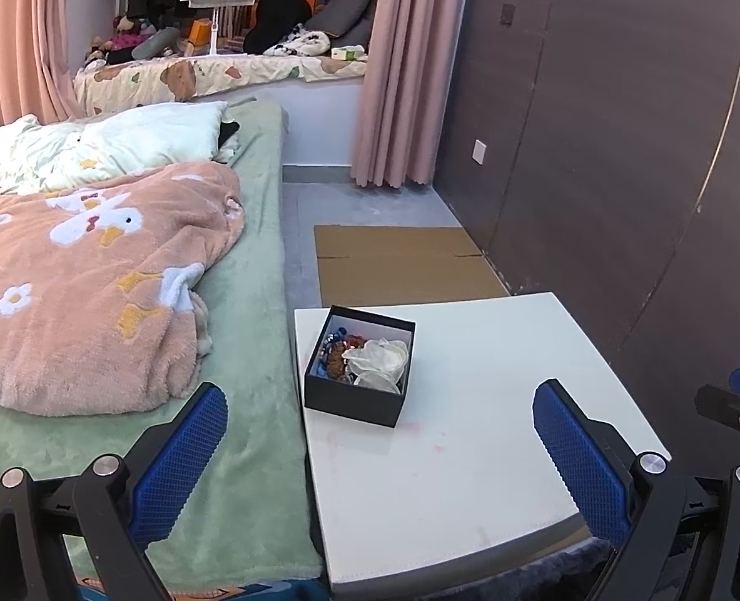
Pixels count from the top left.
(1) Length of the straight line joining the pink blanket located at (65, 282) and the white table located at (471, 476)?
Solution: They're about 556 mm apart.
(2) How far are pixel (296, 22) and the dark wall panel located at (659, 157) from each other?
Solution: 1992 mm or so.
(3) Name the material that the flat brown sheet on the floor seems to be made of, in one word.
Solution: Cardboard
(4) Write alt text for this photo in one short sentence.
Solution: A gripper's two blue-padded fingers reach toward an open black box on a white table beside a bed.
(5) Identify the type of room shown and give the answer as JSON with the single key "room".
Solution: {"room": "bedroom"}
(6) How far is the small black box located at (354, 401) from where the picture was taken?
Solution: About 395 mm.
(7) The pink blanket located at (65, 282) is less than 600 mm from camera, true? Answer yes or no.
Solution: Yes.
